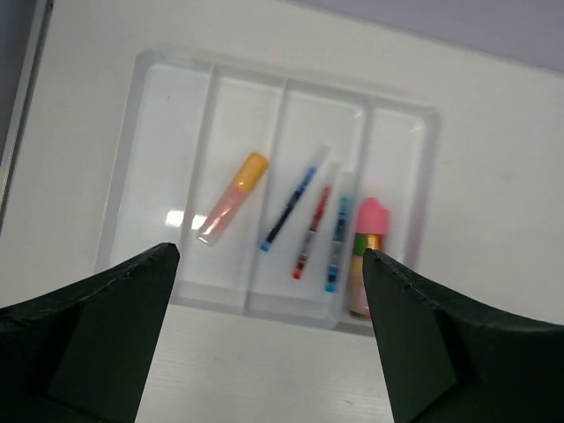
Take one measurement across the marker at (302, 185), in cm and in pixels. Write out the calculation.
True span: about 14.2 cm
Endpoints: (264, 250), (325, 146)
Span in pixels = sqrt((325 - 264)^2 + (250 - 146)^2) = 121 px
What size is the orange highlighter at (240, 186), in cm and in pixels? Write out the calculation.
True span: about 12.0 cm
Endpoints: (204, 241), (262, 155)
Span in pixels = sqrt((262 - 204)^2 + (241 - 155)^2) = 104 px
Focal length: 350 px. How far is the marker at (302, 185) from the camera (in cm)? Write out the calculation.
Depth = focal length * true span / span in pixels = 350 * 14.2 / 121 = 41.1 cm
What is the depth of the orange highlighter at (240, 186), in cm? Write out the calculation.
Depth = focal length * true span / span in pixels = 350 * 12.0 / 104 = 40.4 cm
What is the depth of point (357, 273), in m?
0.38
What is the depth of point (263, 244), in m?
0.40
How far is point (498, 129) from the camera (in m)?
0.43
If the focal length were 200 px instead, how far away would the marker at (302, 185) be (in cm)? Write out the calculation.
Depth = focal length * true span / span in pixels = 200 * 14.2 / 121 = 23.5 cm
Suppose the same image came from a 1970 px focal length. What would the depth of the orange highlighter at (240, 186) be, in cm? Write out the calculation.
Depth = focal length * true span / span in pixels = 1970 * 12.0 / 104 = 227.3 cm
